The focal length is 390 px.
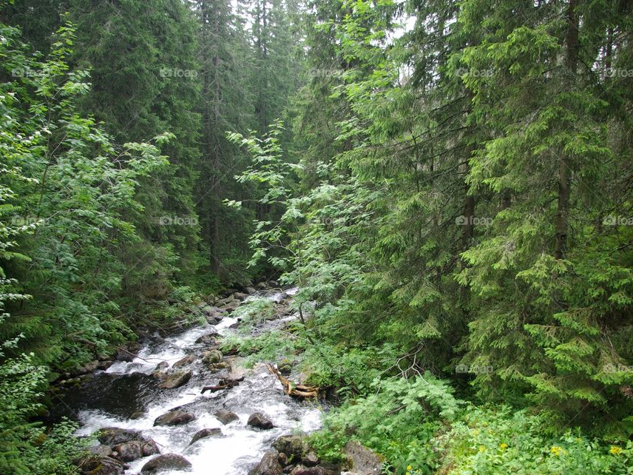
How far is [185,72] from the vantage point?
60.7 feet

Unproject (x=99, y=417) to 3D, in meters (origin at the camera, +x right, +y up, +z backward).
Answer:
(-5.26, -4.36, -9.31)

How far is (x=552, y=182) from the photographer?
17.7ft

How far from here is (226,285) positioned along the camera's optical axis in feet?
73.8

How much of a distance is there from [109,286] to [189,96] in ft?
43.0

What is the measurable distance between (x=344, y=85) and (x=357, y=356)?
300 inches

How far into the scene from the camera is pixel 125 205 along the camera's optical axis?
9.90 metres

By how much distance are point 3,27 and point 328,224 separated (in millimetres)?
9401

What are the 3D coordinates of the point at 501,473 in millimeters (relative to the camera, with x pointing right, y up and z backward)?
(2131, -2712, -4478)

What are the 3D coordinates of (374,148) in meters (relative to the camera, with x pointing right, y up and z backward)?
(1.15, 1.77, -7.71)

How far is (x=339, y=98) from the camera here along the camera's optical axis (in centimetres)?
1375

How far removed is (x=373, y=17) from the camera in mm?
10222

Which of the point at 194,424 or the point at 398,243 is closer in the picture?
the point at 398,243

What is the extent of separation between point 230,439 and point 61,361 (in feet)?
16.5

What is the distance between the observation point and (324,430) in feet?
24.0

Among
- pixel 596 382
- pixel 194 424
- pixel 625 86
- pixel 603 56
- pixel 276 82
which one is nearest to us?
pixel 596 382

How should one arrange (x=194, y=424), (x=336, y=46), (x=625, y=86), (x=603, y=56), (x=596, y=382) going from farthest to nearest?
(x=336, y=46), (x=194, y=424), (x=603, y=56), (x=625, y=86), (x=596, y=382)

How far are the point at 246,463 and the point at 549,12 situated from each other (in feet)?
30.0

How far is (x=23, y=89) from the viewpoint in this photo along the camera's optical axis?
28.2 ft

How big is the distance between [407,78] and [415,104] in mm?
672

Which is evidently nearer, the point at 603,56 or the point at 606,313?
the point at 606,313

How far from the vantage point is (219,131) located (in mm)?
22374

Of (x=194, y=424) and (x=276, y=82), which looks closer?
(x=194, y=424)
